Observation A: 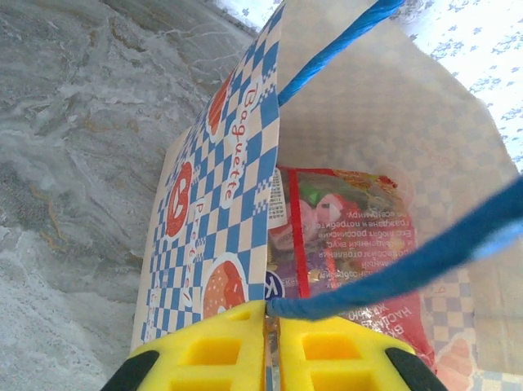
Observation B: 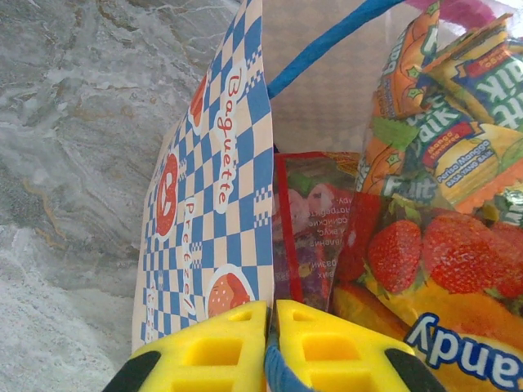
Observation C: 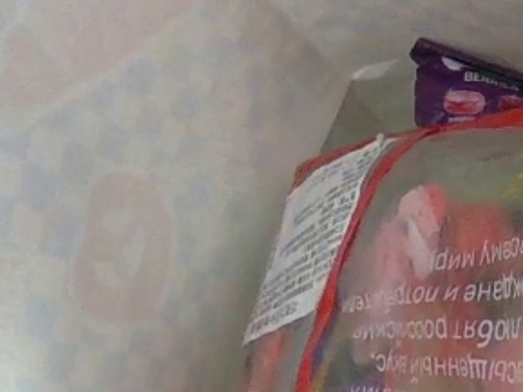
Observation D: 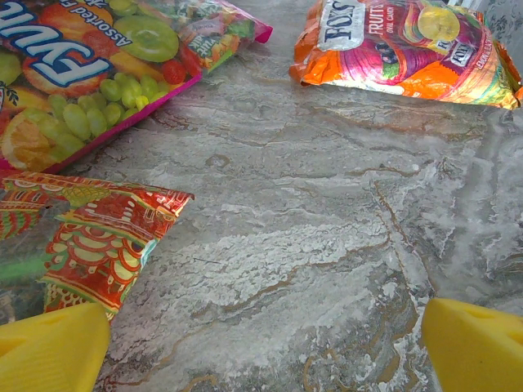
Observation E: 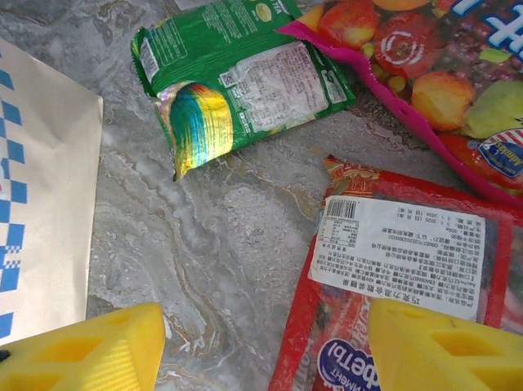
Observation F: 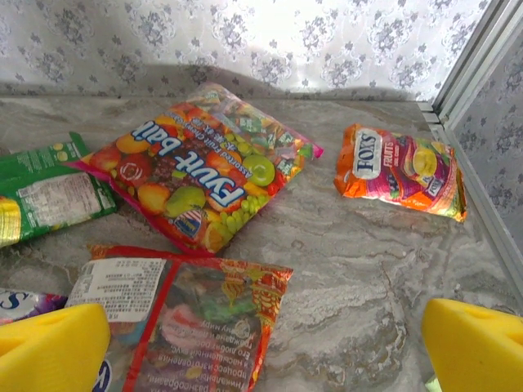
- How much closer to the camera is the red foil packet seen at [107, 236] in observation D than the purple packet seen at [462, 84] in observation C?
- 16.8 centimeters
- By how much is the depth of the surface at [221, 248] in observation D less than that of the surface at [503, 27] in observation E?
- 3.0 centimeters
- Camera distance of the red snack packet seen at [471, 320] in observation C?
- Approximately 14.6 centimeters
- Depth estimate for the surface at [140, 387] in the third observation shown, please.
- Approximately 25.1 centimeters
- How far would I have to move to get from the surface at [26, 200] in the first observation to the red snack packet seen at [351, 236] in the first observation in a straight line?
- Approximately 29.6 centimeters
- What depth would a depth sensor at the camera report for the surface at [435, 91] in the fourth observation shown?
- Approximately 21.9 centimeters
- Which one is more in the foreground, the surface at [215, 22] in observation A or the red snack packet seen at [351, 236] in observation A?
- The red snack packet seen at [351, 236] in observation A
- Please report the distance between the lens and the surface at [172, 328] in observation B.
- Approximately 18.5 centimeters
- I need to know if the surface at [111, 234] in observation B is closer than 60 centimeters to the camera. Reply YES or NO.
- YES
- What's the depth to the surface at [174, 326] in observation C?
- Approximately 26.2 centimeters
